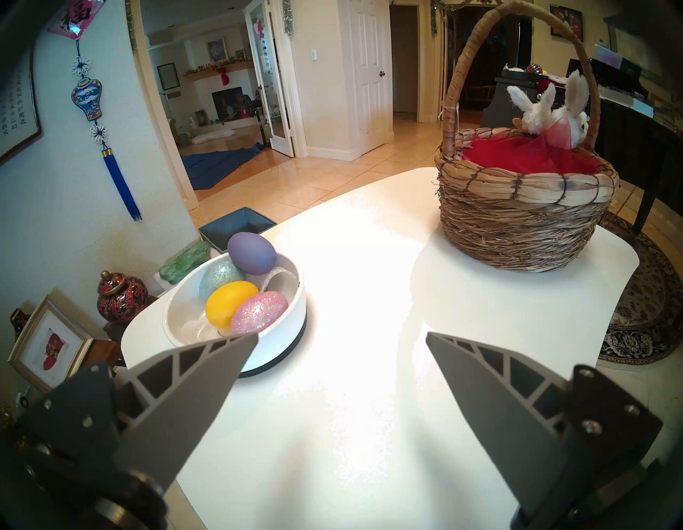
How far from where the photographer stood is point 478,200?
260 mm

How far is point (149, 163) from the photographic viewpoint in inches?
41.71

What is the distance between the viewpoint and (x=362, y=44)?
2595 millimetres

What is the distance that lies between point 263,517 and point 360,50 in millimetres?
3554

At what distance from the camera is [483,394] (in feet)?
0.241

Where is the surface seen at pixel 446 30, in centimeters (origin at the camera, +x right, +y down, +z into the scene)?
(172.0, -384.8, 352.8)

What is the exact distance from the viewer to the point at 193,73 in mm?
4487

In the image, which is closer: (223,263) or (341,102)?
(223,263)

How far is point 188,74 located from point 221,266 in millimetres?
6453

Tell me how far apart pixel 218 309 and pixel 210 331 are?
45 mm

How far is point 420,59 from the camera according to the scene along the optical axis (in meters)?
3.862

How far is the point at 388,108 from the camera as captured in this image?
343.4 cm

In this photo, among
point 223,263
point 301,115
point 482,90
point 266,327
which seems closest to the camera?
point 266,327

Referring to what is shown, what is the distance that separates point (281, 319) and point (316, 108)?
3.375m

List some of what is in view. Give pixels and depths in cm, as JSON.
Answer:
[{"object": "purple egg", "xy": [250, 252], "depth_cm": 25.1}, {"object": "pale green glittery egg", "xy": [220, 276], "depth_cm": 25.9}, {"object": "yellow egg", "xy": [228, 303], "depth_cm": 23.2}, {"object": "pink glittery egg", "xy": [259, 313], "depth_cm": 21.6}]

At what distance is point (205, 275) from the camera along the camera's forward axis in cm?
26.6

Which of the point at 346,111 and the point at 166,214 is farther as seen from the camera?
the point at 346,111

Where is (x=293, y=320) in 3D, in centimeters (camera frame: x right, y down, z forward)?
(-4.2, 4.8, 22.9)
